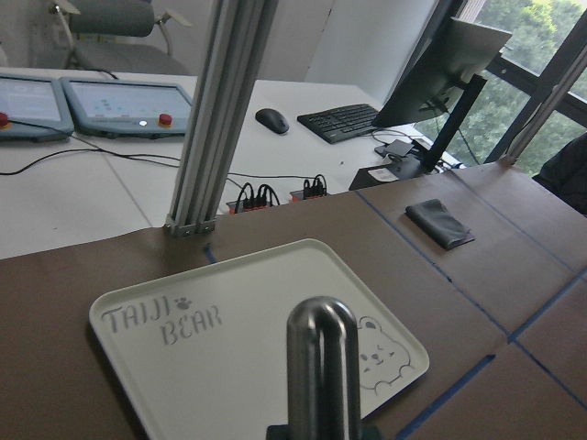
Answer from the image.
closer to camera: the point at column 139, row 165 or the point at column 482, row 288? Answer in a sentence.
The nearer one is the point at column 482, row 288.

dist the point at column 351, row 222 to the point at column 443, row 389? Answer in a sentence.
It's about 27.5cm.

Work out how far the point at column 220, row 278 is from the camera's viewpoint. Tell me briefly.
Close to 49.5cm.

